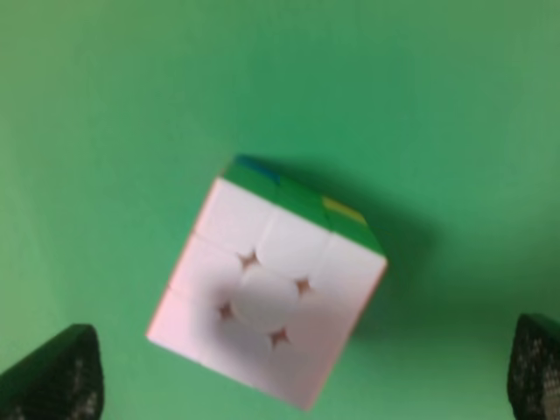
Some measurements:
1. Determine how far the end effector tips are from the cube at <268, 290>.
38 mm.
